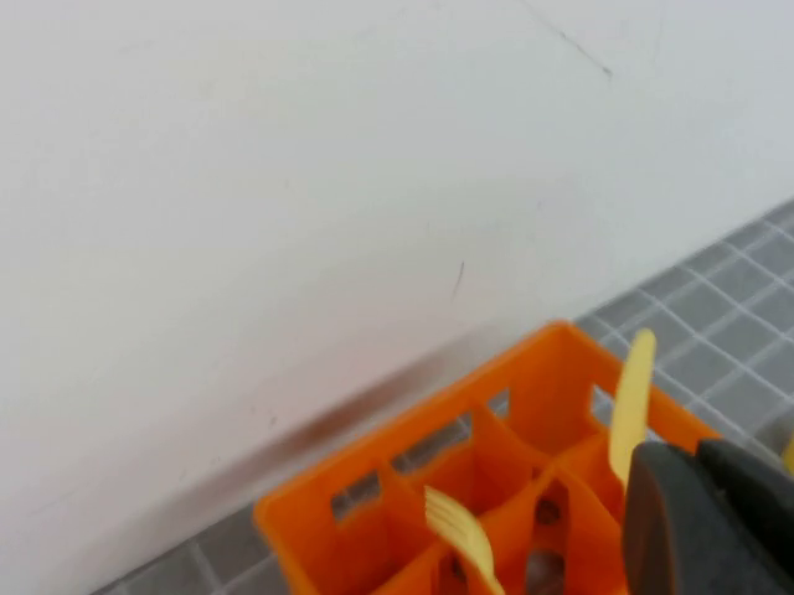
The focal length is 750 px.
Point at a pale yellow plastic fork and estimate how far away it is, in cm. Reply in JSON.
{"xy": [455, 526], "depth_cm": 34.1}
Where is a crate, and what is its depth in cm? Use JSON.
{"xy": [534, 461], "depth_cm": 39.2}
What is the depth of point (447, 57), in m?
0.382
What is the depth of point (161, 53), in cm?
30.2
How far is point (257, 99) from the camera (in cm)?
33.8
